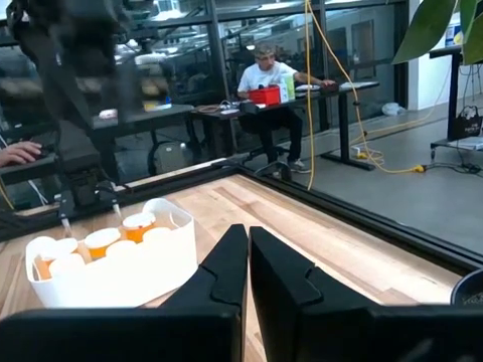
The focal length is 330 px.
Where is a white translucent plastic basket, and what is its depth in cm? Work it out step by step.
Pixel: (139, 273)
Endpoints: (35, 291), (195, 235)
Size in the image = √((195 − 35)² + (291 − 235)²) = 170 px
Physical size ≈ 18.3 cm
Distance = focal length × physical size / size in the image = 330 × 18.3 / 170 = 35.5 cm
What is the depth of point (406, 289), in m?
0.346
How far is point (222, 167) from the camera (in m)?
0.875
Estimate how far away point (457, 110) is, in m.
3.070
